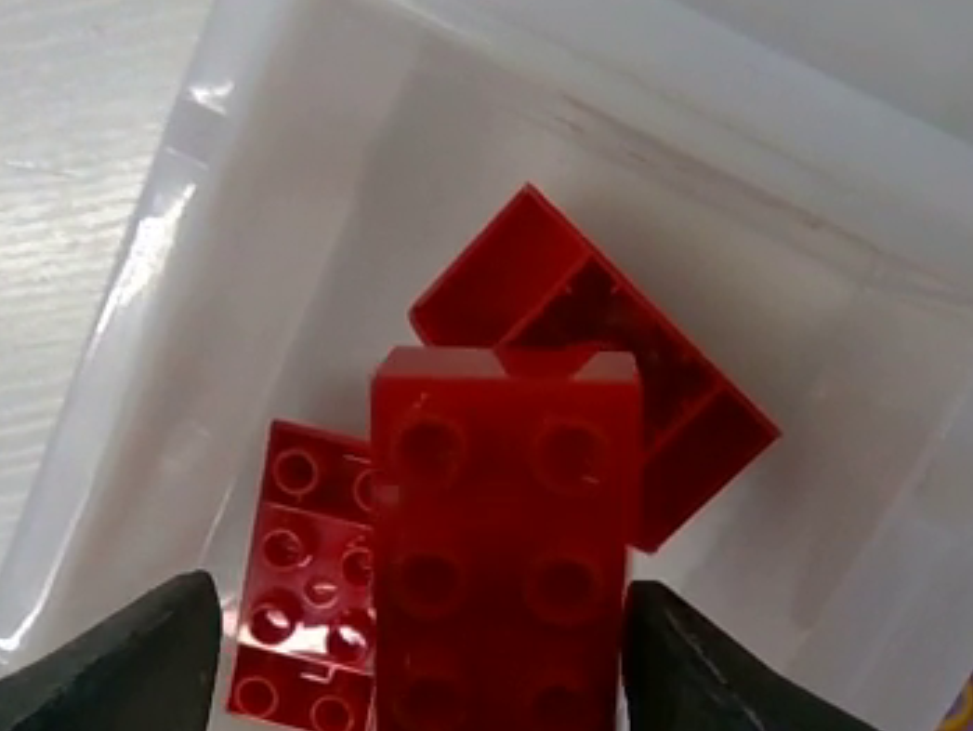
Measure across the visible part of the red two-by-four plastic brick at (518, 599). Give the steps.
Physical size: about 3.0 cm
Endpoints: (377, 599), (623, 599)
Apparent size = 623 - 377 = 246 px
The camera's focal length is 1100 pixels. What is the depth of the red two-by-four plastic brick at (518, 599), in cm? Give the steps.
Depth = focal length * physical size / apparent size = 1100 * 3.0 / 246 = 13.4 cm
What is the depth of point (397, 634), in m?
0.135
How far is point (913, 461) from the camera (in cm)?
14.8
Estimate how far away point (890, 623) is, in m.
0.148
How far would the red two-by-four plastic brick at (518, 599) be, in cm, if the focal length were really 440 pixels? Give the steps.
Depth = focal length * physical size / apparent size = 440 * 3.0 / 246 = 5.4 cm
